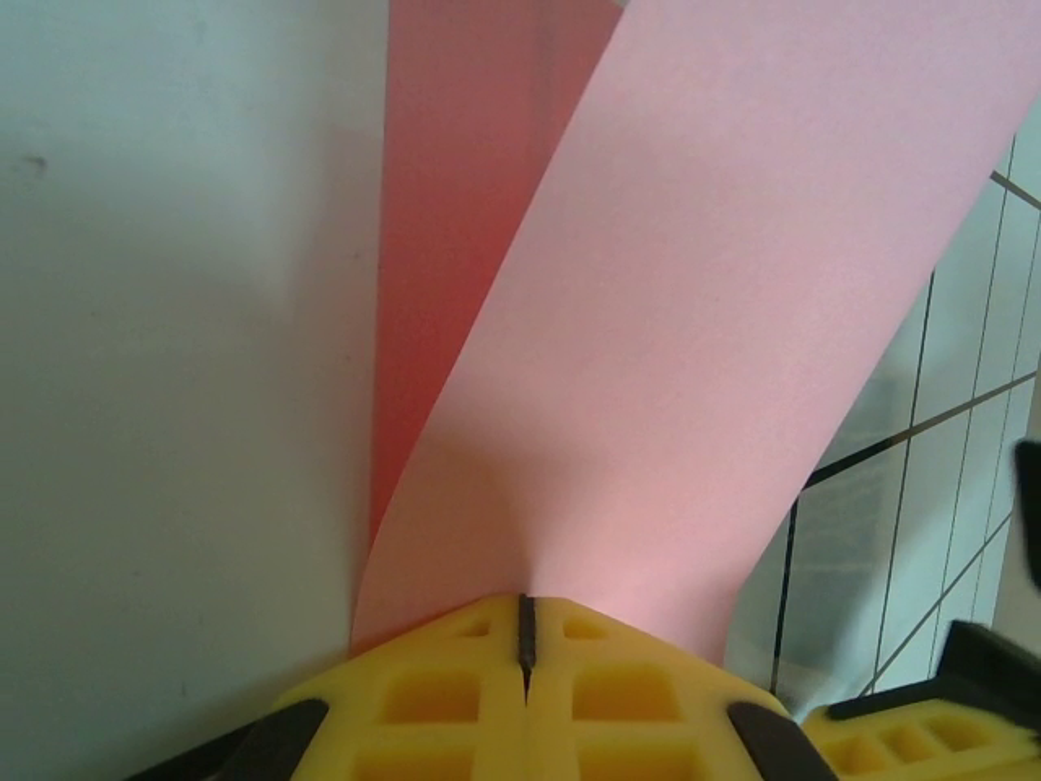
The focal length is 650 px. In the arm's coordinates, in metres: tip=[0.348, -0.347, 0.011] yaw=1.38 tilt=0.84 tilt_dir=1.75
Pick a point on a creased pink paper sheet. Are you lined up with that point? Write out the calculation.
Creased pink paper sheet: at (768, 170)
Going straight down, the gripper lands at: (511, 620)
Error right in the image ~ 0.046 m
Error up in the image ~ 0.068 m
Image right, in the arm's axes = (cos(yaw), sin(yaw)) = (cos(1.38), sin(1.38)) = (0.190, 0.982)
Image up, in the arm's axes = (-sin(yaw), cos(yaw)) = (-0.982, 0.190)
Move = error right * image right + error up * image up = 0.046 * (0.190, 0.982) + 0.068 * (-0.982, 0.190) = (-0.058, 0.058) m
Goal = tip + move = (0.348, -0.347) + (-0.058, 0.058) = (0.290, -0.289) m
Length of the move = sqrt((-0.058)**2 + 0.058**2) = 0.082 m
Lined up (within 0.02 m)? 0.082 >= 0.02, so no
